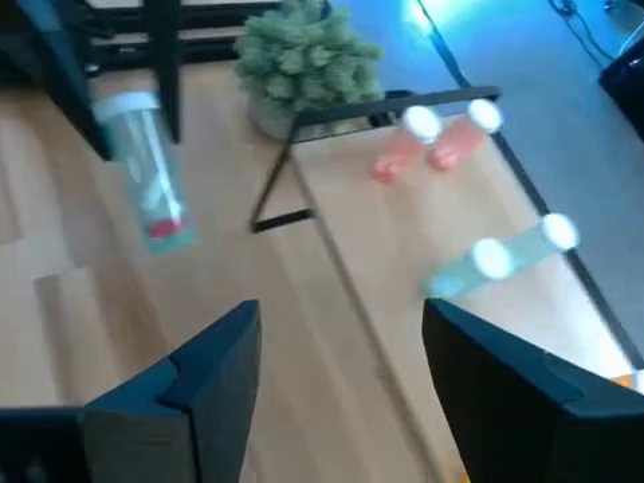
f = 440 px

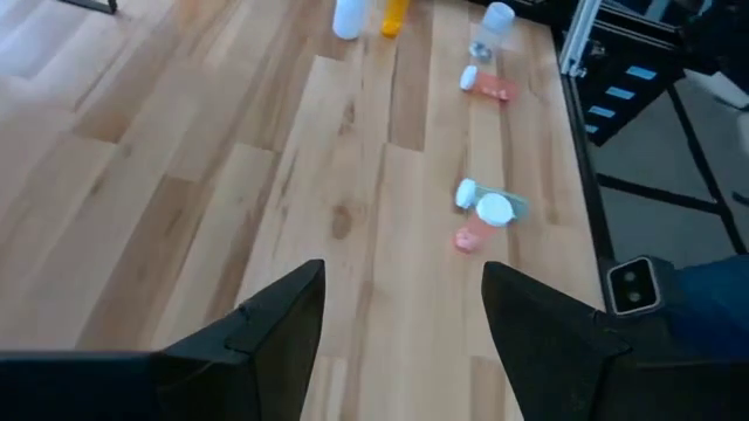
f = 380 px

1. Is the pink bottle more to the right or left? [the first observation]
Right.
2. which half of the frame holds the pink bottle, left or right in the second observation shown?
Right.
